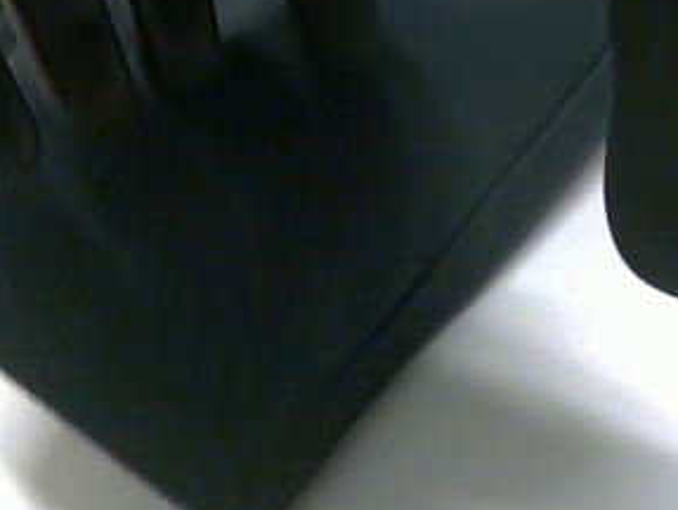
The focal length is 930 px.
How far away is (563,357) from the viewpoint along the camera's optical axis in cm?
19.1

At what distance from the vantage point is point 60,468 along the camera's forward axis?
21.7 cm

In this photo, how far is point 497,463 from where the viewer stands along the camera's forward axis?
7.01 inches

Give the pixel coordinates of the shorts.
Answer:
[237, 350]

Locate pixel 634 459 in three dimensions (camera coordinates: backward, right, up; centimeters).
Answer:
(-17.1, 5.3, -3.7)

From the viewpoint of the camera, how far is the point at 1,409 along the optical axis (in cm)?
24.4

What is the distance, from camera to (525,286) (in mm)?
206

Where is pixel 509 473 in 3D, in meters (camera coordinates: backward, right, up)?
(-0.176, 0.031, -0.041)

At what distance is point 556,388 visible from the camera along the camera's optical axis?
186 millimetres

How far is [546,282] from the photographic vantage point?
206 mm

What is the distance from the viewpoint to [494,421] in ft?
0.606
